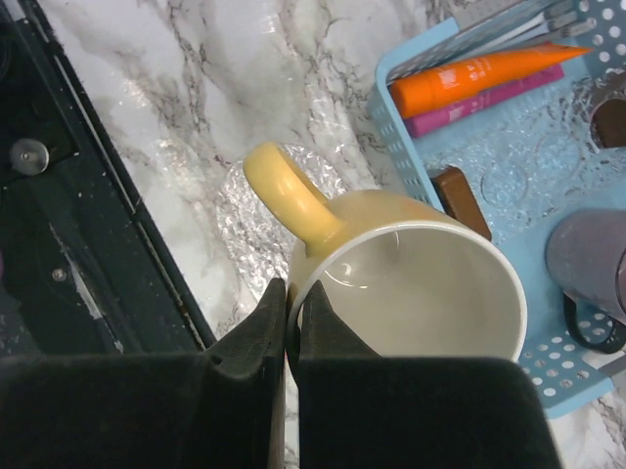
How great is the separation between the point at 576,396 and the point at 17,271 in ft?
1.53

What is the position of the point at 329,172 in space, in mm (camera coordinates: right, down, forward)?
(11, -57, 336)

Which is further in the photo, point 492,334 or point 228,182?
point 228,182

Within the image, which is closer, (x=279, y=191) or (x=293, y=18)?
(x=279, y=191)

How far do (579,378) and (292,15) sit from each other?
37.4cm

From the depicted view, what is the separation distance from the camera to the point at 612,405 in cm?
38.6

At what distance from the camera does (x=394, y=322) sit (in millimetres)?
180

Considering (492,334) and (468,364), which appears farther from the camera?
(492,334)

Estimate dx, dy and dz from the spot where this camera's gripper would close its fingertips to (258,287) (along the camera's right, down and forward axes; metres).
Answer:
(-0.046, 0.026, 0.196)

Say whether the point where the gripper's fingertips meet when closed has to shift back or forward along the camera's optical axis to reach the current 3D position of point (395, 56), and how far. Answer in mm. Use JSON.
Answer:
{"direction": "forward", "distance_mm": 98}

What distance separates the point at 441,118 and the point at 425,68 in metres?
0.04

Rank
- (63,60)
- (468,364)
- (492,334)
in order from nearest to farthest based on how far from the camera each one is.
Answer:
1. (468,364)
2. (492,334)
3. (63,60)

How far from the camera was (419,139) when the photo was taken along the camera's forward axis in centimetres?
33.6

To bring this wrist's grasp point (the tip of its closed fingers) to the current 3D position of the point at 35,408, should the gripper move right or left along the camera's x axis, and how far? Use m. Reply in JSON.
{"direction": "left", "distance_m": 0.017}

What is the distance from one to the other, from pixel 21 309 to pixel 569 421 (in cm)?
53.4

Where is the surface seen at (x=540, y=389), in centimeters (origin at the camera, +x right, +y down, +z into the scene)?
(18.2, 12.3, 30.7)

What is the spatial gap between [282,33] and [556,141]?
262mm

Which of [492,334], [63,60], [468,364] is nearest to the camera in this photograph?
[468,364]

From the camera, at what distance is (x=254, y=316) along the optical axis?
102mm

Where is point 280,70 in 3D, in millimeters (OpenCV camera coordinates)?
(-30, -140, 322)

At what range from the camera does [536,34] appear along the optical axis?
0.32 meters

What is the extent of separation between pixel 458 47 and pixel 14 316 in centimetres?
43.3

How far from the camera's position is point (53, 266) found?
32.8 cm

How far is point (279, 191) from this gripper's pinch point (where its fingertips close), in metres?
0.05

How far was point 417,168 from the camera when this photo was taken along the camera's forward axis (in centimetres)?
25.8

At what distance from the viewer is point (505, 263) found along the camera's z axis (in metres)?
0.12

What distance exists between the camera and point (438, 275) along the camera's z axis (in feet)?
0.56
